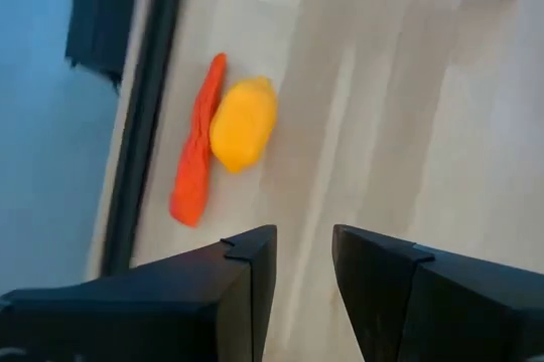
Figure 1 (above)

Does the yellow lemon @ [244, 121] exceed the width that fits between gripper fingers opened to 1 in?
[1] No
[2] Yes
2
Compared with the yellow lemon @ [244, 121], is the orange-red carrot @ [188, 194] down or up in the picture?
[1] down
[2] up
1
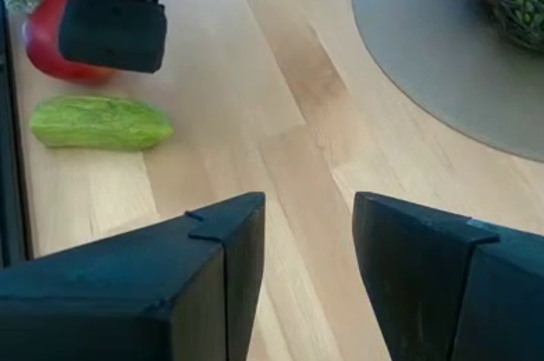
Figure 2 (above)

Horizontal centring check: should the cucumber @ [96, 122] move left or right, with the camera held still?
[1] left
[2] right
2
